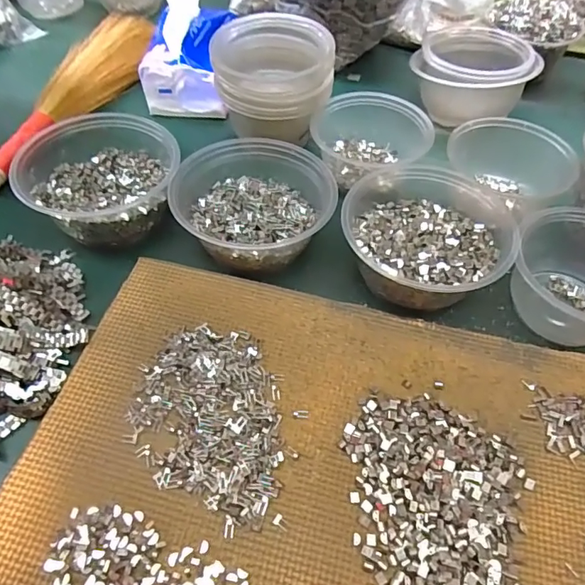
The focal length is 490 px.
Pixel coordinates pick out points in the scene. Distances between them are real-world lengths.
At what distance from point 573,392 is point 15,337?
402 mm

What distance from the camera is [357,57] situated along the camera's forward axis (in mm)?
621

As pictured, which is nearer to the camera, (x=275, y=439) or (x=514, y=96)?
(x=275, y=439)

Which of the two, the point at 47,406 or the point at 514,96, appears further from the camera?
the point at 514,96

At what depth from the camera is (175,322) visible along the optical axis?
38.3 cm

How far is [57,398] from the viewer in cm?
34.2

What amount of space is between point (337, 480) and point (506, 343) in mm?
173

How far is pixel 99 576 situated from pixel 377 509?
0.537ft

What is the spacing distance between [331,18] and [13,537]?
1.930 feet

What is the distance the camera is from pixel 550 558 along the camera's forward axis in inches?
11.47

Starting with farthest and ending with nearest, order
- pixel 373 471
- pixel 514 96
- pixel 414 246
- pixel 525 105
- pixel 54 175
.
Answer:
pixel 525 105, pixel 514 96, pixel 54 175, pixel 414 246, pixel 373 471

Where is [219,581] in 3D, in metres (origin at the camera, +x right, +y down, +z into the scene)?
(-0.041, 0.163, 0.276)

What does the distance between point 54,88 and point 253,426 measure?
423mm

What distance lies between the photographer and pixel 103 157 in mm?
469

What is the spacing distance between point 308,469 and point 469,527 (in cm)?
10.1

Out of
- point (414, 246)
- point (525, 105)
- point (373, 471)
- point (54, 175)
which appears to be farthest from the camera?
point (525, 105)

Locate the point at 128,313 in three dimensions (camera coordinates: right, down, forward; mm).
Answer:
(-129, 16, 387)

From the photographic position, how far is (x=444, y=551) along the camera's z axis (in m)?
0.285

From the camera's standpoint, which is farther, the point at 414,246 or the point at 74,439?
the point at 414,246

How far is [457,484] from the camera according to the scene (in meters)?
0.306

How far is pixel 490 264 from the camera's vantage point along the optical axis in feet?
1.245

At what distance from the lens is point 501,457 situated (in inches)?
12.66

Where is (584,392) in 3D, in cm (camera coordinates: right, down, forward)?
(21.2, 7.3, 35.7)
